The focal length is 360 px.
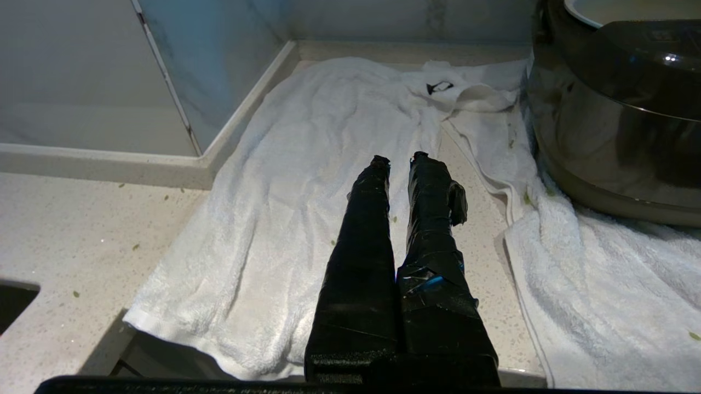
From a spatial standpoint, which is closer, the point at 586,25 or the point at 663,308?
the point at 663,308

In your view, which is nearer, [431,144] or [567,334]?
[567,334]

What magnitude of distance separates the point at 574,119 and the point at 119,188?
56.8cm

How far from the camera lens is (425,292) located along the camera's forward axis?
8.0 centimetres

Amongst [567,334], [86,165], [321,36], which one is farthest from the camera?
[321,36]

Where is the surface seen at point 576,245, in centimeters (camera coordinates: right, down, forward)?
(23.4, 4.3, 36.7)

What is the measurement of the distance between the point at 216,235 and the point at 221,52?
258 millimetres

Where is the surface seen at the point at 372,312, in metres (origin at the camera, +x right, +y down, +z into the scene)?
(0.005, 0.023, 0.077)

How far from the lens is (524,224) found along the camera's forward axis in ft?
1.286

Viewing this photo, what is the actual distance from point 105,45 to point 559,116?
481 mm

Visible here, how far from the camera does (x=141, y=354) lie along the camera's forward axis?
0.377 meters

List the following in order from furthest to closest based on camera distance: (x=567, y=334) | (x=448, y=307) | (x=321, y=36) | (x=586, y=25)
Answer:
(x=321, y=36) > (x=586, y=25) > (x=567, y=334) > (x=448, y=307)

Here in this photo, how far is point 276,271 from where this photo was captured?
387 millimetres

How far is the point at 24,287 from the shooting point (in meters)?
0.416

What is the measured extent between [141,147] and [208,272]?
211mm

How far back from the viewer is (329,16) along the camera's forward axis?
2.389ft

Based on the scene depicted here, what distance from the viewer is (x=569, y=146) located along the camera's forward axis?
0.366 metres

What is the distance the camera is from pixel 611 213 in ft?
1.224

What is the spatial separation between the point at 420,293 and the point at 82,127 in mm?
550

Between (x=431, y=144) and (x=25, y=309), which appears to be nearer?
(x=25, y=309)

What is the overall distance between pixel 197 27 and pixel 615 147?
1.543 feet

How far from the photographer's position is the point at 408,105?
603 mm

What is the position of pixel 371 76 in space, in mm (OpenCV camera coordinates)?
(43, -241, 679)
